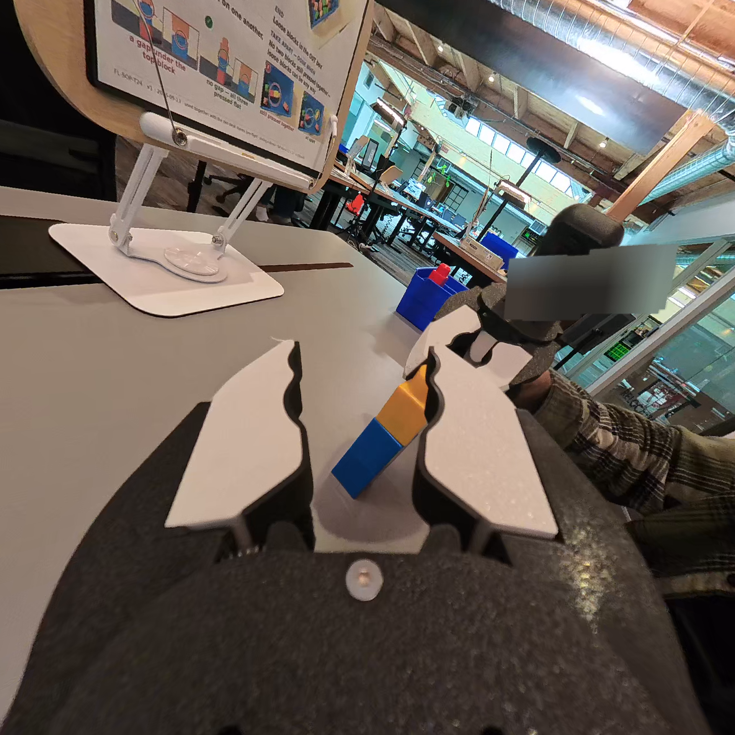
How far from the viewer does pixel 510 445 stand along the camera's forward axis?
0.258 ft

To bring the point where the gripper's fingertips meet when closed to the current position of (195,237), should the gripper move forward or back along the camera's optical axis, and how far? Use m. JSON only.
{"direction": "forward", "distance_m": 0.321}

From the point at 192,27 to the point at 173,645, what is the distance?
1.178 ft

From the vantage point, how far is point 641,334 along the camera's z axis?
430.9 cm

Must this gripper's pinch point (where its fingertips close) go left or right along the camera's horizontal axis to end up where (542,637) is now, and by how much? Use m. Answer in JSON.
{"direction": "right", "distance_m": 0.026}

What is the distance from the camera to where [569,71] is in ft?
10.484

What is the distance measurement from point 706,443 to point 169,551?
1.685ft

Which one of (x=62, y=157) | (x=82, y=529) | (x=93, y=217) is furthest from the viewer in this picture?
(x=62, y=157)

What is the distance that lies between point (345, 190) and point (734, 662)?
332.7cm

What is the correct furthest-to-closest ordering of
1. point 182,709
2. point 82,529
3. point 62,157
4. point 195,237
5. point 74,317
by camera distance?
1. point 62,157
2. point 195,237
3. point 74,317
4. point 82,529
5. point 182,709

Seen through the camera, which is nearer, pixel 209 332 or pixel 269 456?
pixel 269 456

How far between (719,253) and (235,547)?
5.789m

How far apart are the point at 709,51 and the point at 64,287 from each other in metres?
4.394

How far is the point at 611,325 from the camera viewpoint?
1679mm

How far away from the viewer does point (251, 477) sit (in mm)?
69

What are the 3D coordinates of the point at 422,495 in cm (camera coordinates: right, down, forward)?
(1.3, 3.1, 7.4)

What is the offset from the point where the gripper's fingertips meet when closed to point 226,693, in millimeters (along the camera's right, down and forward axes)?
(-17, 51, -105)

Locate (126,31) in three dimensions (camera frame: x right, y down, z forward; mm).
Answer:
(-156, -217, 199)

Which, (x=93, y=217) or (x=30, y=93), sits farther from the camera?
(x=30, y=93)

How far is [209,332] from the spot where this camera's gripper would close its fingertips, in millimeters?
251

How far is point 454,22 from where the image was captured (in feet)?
11.406

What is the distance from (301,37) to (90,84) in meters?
0.214

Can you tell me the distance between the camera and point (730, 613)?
290 mm

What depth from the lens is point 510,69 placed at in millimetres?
3461

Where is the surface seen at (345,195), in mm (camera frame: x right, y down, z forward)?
(-207, -1645, 2955)

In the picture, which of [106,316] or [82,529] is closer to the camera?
[82,529]

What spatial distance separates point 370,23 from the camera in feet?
1.244
